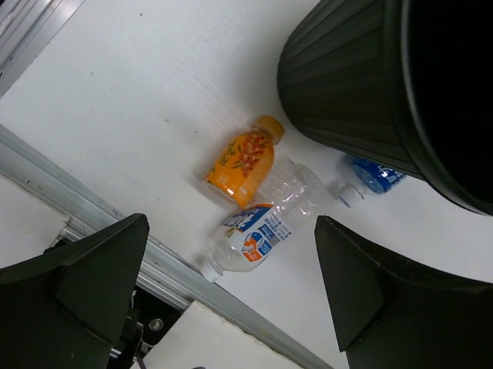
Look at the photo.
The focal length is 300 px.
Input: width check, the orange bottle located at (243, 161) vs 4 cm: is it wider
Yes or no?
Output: yes
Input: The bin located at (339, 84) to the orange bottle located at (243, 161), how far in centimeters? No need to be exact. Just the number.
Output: 15
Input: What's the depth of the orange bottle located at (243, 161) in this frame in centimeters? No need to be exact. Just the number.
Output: 35
